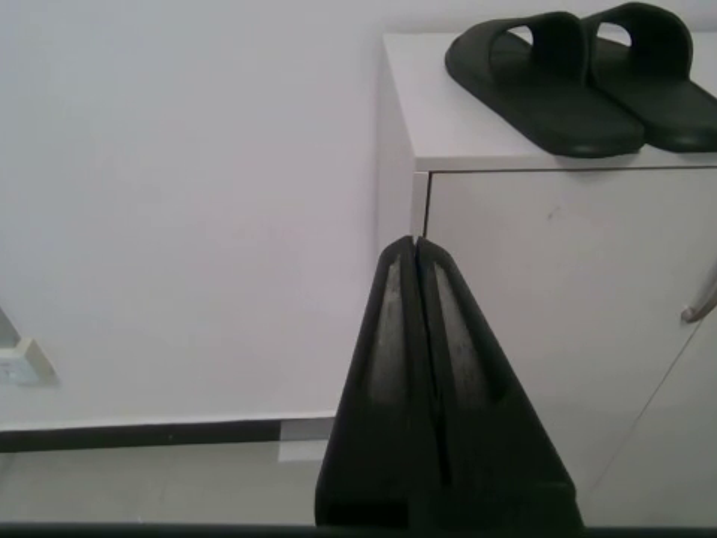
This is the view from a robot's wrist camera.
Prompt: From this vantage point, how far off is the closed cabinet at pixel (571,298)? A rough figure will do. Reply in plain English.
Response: 33 cm, roughly.

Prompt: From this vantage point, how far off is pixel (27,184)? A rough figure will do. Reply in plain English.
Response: 53 cm, roughly.

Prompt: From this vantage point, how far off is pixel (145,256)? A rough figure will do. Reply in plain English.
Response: 60 cm, roughly.

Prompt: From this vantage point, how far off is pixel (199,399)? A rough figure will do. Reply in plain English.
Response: 77 cm, roughly.

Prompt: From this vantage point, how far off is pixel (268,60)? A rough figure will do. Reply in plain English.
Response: 47 cm, roughly.

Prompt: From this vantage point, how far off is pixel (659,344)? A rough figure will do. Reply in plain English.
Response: 38 cm, roughly.

